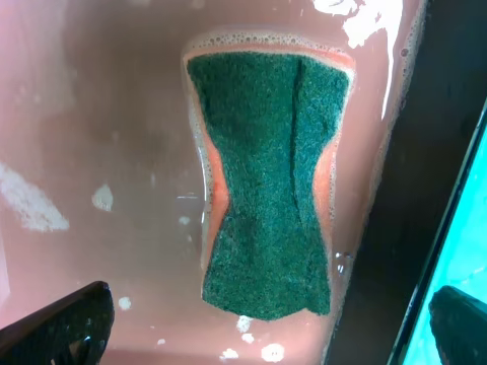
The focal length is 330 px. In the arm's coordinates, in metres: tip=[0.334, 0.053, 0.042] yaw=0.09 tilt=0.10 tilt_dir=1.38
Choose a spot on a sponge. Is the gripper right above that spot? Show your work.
Sponge: pixel (268, 94)
Where the gripper would land: (268, 262)
Gap right in the picture ≈ 0.000 m
Gap up in the picture ≈ 0.055 m
Picture right, in the arm's axes = (cos(yaw), sin(yaw)) = (cos(0.09), sin(0.09)) = (0.996, 0.090)
Picture up, in the arm's axes = (-sin(yaw), cos(yaw)) = (-0.090, 0.996)
Move = gap right × picture right + gap up × picture up = 0.000 × (0.996, 0.090) + 0.055 × (-0.090, 0.996) = (-0.005, 0.055) m
Goal = tip + move = (0.334, 0.053) + (-0.005, 0.055) = (0.329, 0.108) m
Distance to move = √((-0.005)² + 0.055²) = 0.055 m
Lined up (within 0.02 m)? 0.055 ≥ 0.02, so no
